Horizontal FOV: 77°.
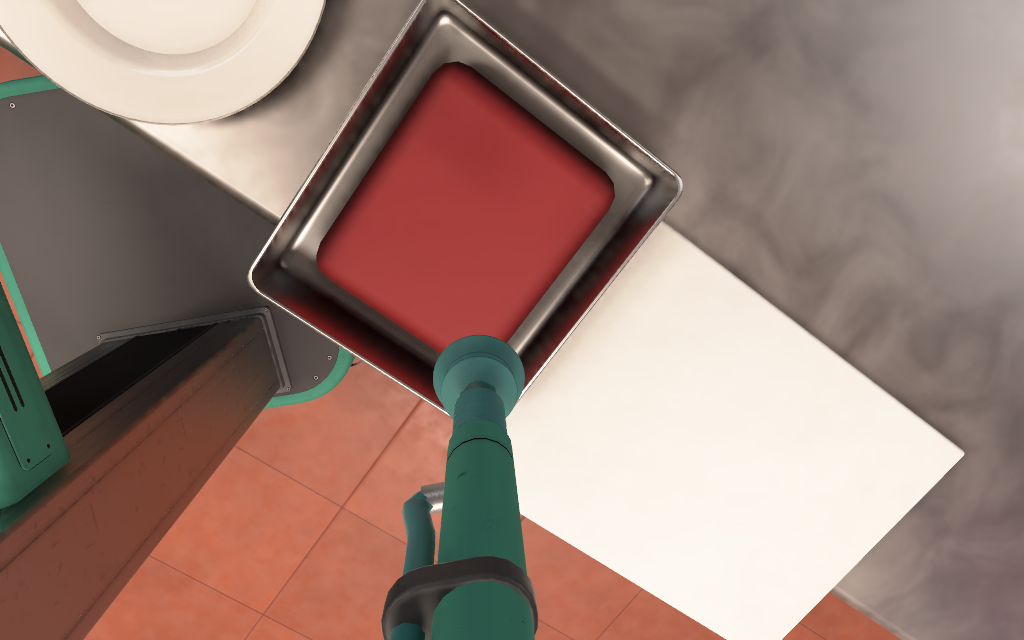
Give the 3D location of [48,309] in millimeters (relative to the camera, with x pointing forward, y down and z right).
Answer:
(976, -16, -706)

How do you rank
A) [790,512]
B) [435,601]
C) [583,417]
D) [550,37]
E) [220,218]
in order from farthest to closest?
[220,218]
[790,512]
[583,417]
[550,37]
[435,601]

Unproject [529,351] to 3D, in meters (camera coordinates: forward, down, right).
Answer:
(0.393, 0.019, 0.011)

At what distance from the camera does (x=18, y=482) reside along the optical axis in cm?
48.6

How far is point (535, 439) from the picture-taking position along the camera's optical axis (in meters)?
0.416

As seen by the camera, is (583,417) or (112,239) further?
(112,239)

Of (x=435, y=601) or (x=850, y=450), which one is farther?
(x=850, y=450)

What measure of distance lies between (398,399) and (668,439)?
3.176ft

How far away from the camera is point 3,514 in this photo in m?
0.479

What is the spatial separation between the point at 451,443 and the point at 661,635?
157.8 centimetres

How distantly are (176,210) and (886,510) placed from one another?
0.950 m

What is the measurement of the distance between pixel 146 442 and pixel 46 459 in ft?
0.387

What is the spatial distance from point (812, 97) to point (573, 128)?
140 millimetres

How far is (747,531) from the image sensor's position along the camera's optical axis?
44.4 cm

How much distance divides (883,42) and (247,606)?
1578mm

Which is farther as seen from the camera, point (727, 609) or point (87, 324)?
point (87, 324)

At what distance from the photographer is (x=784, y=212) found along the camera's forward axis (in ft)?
1.271

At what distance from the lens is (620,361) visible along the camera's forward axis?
40.4 cm

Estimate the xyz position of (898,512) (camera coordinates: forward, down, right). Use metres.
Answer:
(0.445, 0.134, 0.269)

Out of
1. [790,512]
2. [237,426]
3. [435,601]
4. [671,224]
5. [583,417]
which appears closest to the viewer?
[435,601]

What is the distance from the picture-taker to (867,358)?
16.43 inches

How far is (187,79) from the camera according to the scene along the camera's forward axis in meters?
0.337

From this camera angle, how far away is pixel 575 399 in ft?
1.344
